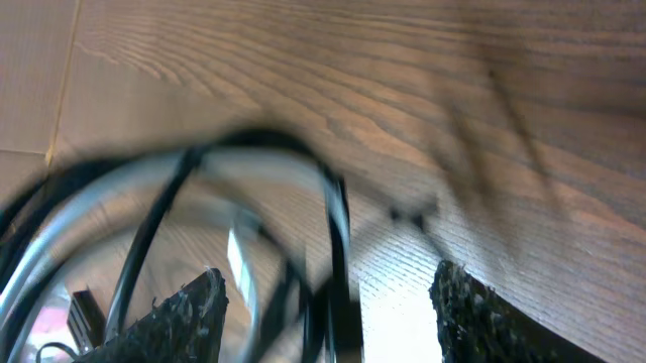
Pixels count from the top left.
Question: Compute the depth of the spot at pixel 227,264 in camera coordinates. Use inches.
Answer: roughly 12.8 in

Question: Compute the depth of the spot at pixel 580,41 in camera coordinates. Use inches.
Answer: roughly 6.4 in

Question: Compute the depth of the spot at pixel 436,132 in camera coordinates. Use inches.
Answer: roughly 8.1 in

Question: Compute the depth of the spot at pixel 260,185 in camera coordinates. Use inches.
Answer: roughly 11.9 in

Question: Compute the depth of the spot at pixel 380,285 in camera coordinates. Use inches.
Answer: roughly 8.7 in

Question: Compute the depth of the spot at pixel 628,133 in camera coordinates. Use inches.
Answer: roughly 5.9 in

